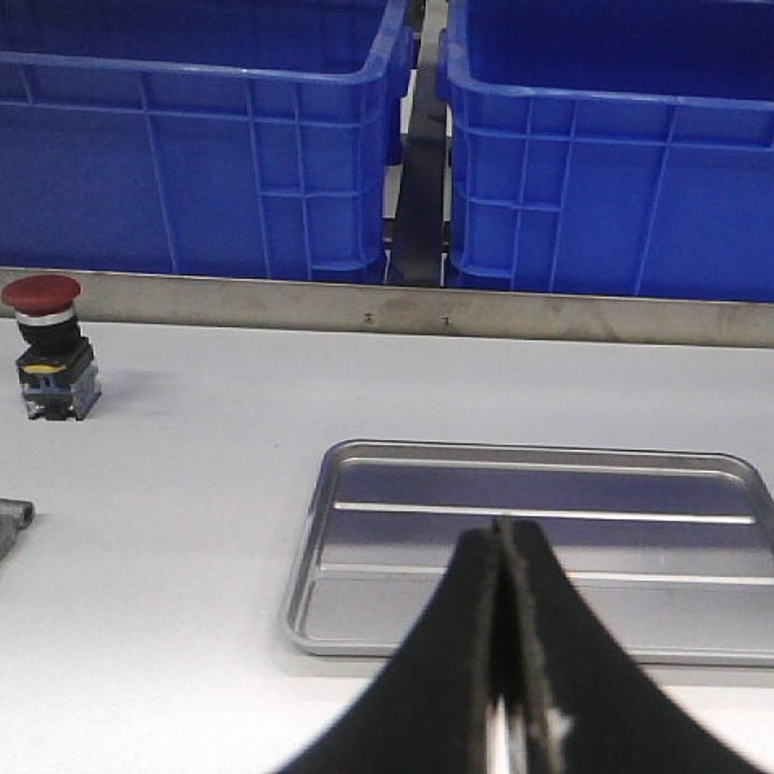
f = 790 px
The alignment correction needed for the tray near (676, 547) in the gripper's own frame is 3.5 inches to the right and 5.8 inches down.
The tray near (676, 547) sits 15.3 inches from the camera.
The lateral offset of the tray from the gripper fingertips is 3.5 inches to the right.
